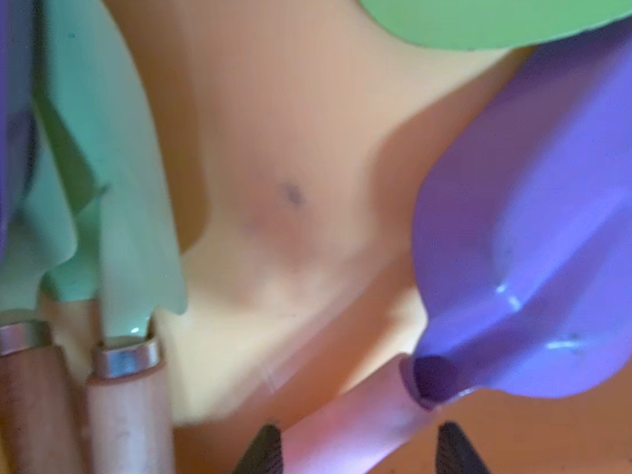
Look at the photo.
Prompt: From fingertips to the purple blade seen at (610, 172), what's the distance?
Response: 8.4 cm.

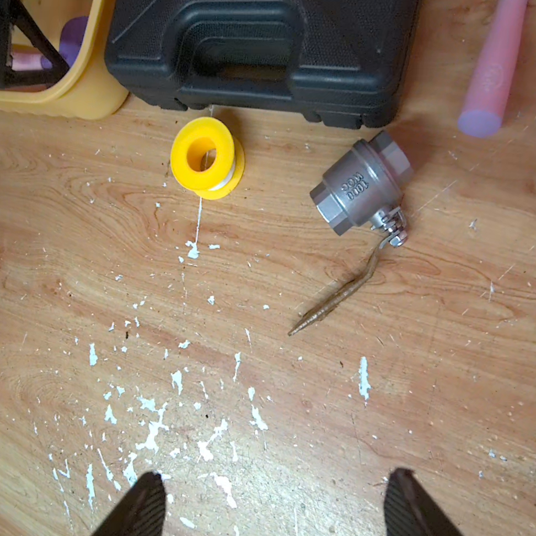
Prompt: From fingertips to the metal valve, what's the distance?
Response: 18.8 cm.

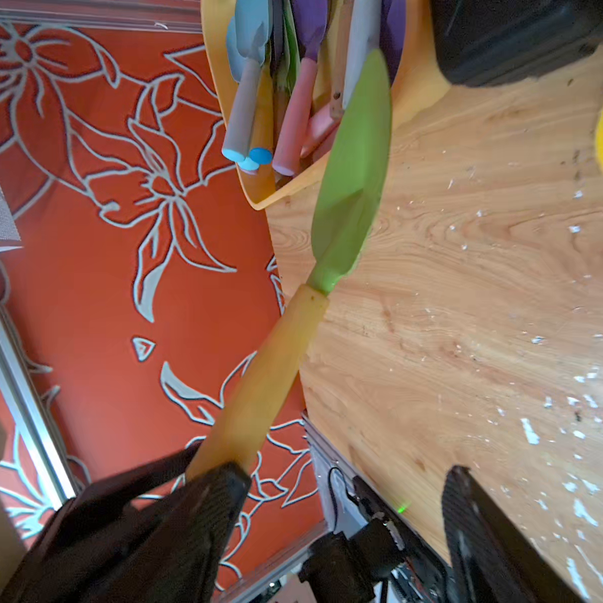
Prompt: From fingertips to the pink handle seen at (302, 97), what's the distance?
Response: 33.7 cm.

